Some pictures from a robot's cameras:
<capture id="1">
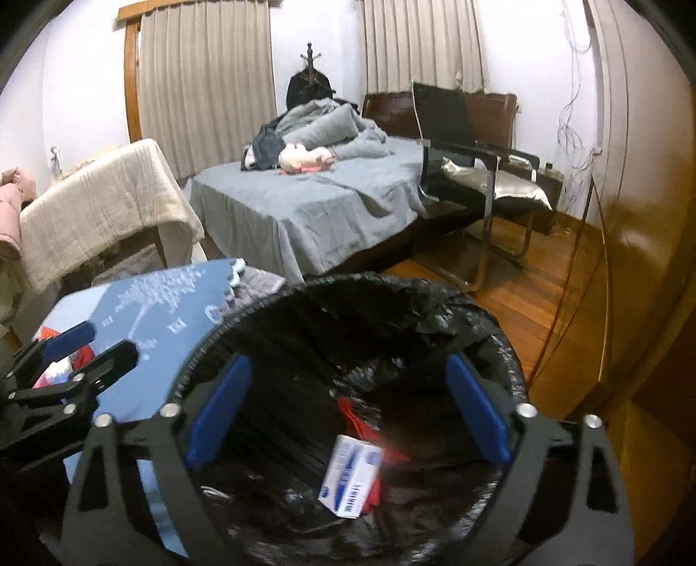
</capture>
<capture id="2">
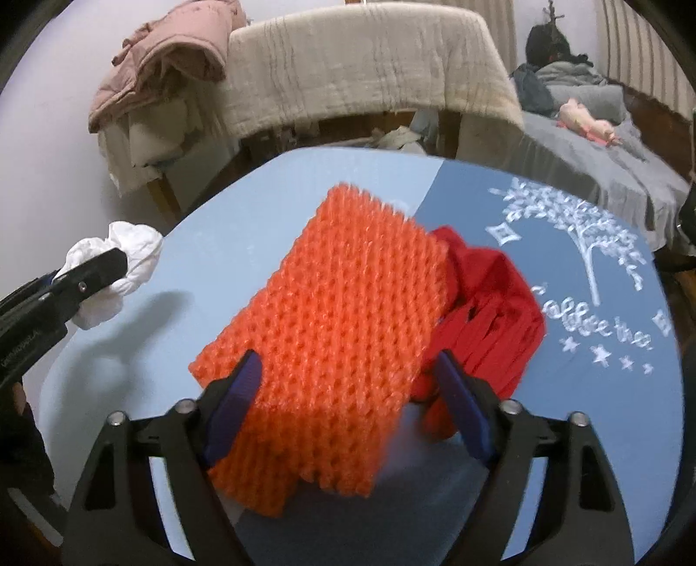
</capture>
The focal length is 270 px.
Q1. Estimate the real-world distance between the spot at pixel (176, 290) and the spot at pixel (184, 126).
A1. 0.47 m

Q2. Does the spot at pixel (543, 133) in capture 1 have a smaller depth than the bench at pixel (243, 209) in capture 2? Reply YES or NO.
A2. NO

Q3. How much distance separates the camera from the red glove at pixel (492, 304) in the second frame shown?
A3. 0.13 m

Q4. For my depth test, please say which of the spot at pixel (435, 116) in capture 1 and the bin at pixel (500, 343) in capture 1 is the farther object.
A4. the spot at pixel (435, 116) in capture 1

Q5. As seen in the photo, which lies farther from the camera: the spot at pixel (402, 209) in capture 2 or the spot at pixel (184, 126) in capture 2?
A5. the spot at pixel (184, 126) in capture 2

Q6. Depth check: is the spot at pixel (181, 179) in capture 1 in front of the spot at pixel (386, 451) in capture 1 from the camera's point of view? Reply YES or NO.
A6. NO

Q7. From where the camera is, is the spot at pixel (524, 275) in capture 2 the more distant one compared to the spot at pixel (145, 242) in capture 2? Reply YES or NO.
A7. YES

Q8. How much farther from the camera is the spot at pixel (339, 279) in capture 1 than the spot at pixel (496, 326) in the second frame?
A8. 0.21 m

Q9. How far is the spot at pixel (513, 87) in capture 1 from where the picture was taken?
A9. 1.41 m

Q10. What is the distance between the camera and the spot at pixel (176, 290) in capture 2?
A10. 0.20 m

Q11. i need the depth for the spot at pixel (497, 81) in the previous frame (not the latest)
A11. 1.48 m

